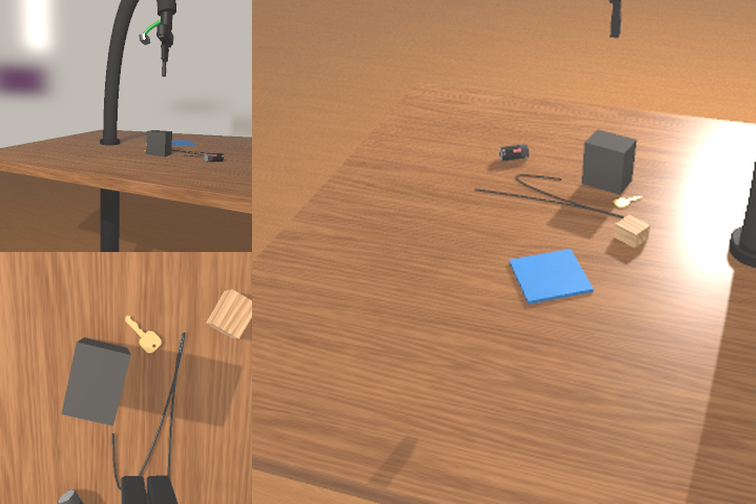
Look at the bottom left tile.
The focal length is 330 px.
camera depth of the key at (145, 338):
385 millimeters
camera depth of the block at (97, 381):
313 millimeters
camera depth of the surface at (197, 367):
397 millimeters
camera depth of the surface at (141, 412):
404 millimeters
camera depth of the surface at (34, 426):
403 millimeters
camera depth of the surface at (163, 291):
380 millimeters
